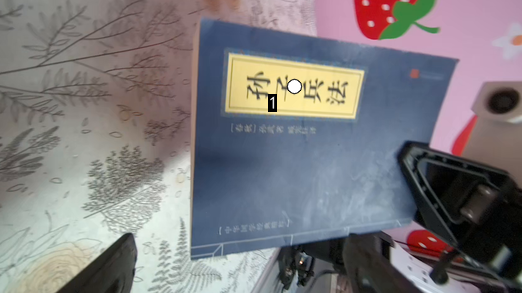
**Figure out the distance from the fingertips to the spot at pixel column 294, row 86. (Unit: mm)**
Around 84 mm.

